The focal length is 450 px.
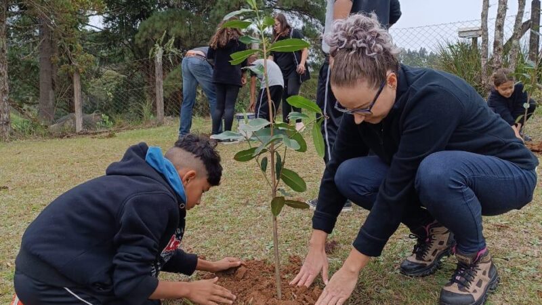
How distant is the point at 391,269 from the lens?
205cm

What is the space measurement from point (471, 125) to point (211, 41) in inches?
159

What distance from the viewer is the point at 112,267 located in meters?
1.48

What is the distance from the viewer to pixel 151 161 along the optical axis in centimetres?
155

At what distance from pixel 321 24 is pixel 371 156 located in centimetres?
968

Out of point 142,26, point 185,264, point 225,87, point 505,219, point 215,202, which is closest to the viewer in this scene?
point 185,264

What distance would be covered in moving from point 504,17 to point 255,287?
5661mm

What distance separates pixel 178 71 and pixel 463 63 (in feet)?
20.6

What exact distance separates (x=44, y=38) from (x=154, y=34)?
2537 mm

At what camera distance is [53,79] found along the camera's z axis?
36.3 feet

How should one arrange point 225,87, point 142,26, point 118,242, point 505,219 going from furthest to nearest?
point 142,26, point 225,87, point 505,219, point 118,242

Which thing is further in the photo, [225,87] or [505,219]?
[225,87]

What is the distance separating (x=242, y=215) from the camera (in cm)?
292

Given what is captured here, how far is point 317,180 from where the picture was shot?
3.73 meters

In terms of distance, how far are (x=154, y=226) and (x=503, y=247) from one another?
172cm

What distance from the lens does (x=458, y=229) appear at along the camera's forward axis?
162cm

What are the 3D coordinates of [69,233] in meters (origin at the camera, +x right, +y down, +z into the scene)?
(-0.64, 0.26, 1.43)

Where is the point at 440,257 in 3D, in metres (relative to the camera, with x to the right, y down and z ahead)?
(0.76, 0.47, 2.02)

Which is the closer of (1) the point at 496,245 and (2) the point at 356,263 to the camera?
(2) the point at 356,263

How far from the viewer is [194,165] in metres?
1.63

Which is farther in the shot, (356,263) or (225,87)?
(225,87)

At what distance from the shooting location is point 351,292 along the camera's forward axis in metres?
1.76

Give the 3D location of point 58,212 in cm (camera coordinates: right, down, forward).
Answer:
(-69, 20, 147)
